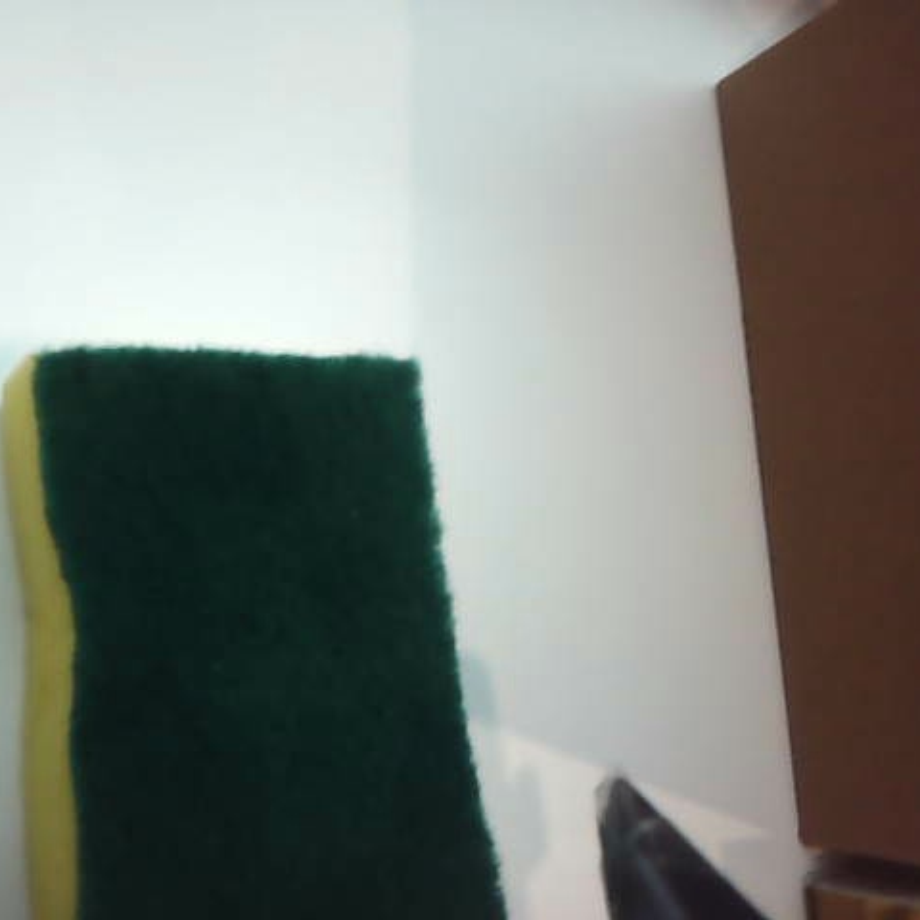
Side offset from my fingertips to the sponge at x=248, y=738, in millimeters? Format: JSON Count right as positive.
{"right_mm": -6}

Is the sponge at x=248, y=738 still farther away than 10 mm along the line the tool tip is pointing? Format: JSON
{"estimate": true}

